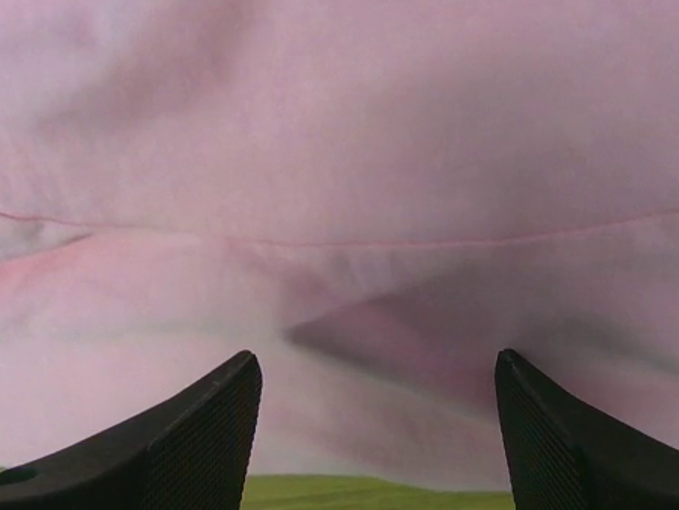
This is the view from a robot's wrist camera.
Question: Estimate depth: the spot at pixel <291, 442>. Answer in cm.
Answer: 18.6 cm

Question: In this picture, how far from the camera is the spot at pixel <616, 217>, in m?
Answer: 0.126 m

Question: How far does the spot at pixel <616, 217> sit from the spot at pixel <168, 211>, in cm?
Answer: 11.8 cm

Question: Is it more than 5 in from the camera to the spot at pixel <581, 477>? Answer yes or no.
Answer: No

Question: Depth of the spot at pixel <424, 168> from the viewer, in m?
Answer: 0.140 m

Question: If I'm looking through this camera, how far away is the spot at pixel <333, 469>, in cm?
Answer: 18.3 cm

